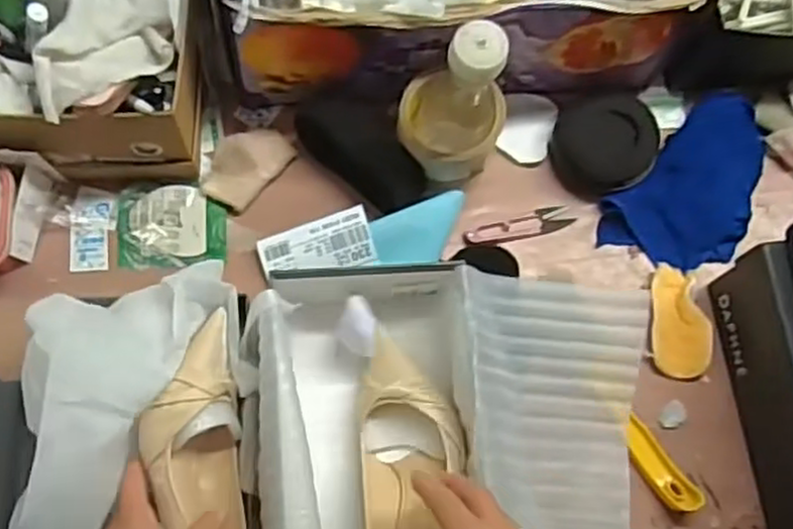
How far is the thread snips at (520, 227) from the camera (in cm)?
67.6
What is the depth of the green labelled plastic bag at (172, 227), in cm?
67.6
